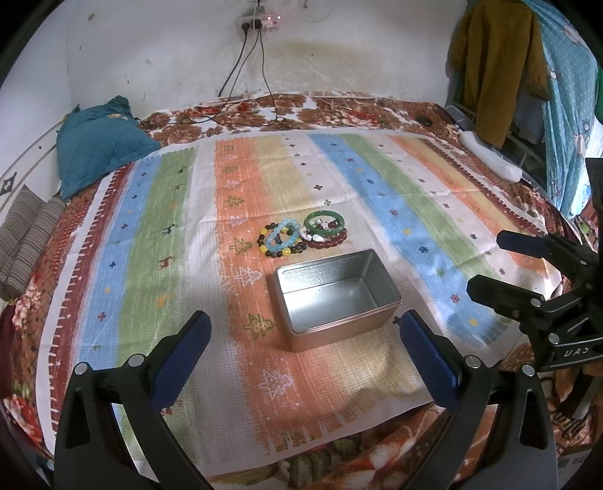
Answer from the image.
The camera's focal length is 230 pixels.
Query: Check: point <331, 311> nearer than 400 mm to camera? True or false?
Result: True.
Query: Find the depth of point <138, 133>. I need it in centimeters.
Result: About 59.5 cm.
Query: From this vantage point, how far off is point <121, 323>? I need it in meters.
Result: About 0.263 m.
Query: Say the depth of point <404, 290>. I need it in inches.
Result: About 13.5 in.
